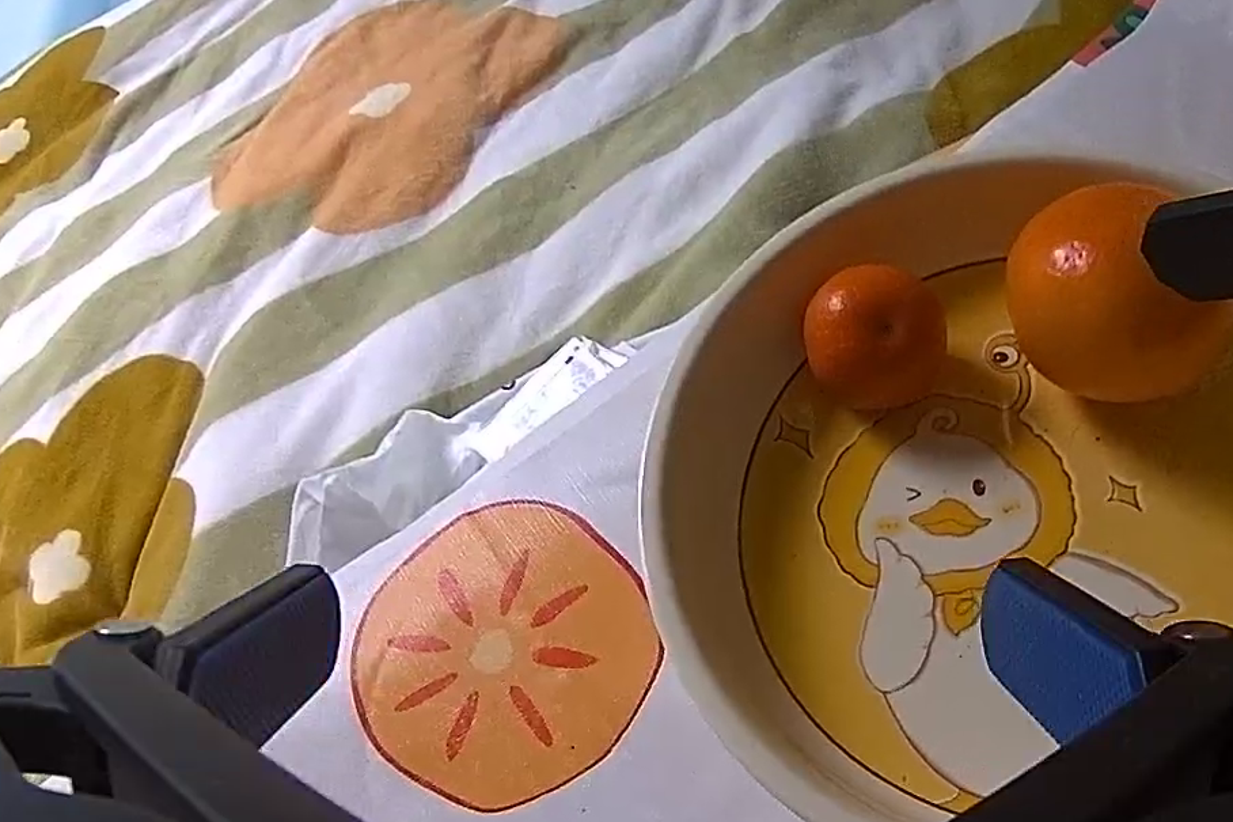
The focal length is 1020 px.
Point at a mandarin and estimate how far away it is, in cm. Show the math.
Location: (873, 330)
Edges: (873, 264), (873, 413)
Span in the image = 413 - 264 = 149 px
True span ~ 3.8 cm
Depth = focal length * true span / span in the image = 1020 * 3.8 / 149 = 26.0 cm
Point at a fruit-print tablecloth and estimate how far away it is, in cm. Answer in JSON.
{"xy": [499, 651], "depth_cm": 25.3}
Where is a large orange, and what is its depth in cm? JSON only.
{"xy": [1108, 294], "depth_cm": 22.2}
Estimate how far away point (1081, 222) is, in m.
0.232
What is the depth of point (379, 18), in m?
0.837
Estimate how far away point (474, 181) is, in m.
0.675
